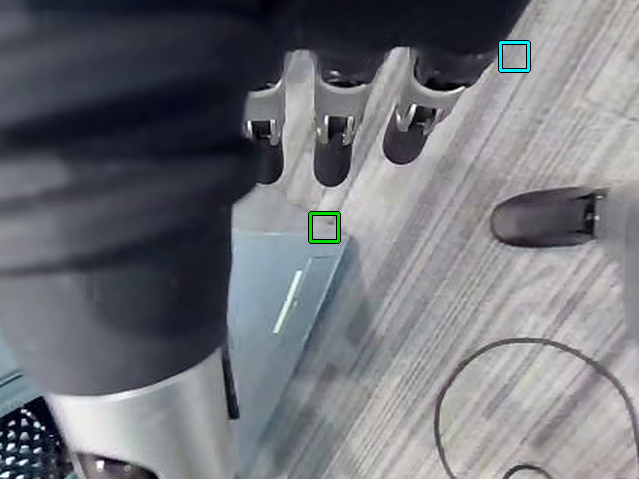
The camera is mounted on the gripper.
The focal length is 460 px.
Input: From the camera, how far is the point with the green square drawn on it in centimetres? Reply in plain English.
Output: The depth is 65.0 cm.
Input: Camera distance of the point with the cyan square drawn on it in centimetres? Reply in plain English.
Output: Depth: 59.7 cm.
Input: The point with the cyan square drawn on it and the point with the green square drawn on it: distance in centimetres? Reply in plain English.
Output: Best guess: 30.4 cm.
